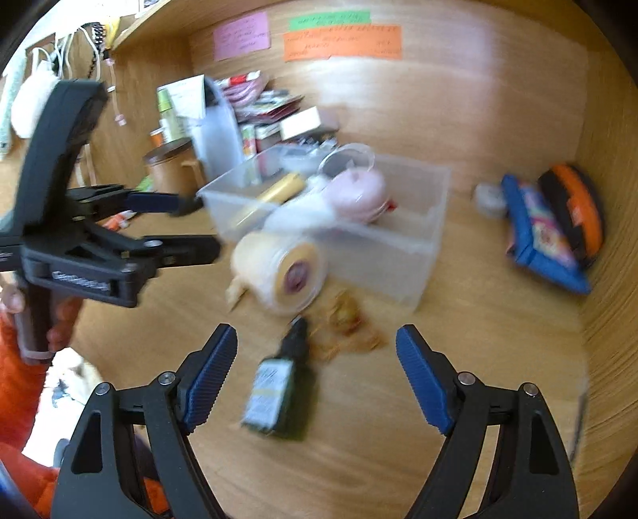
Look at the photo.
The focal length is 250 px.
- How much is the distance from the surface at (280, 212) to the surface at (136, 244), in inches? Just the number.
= 5
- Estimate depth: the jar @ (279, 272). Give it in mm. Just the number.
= 184
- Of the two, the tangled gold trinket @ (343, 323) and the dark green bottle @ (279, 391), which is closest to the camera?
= dark green bottle
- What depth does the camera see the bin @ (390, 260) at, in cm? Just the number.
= 18
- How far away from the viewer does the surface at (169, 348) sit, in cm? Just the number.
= 20
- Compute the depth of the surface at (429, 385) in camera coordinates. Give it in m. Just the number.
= 0.07
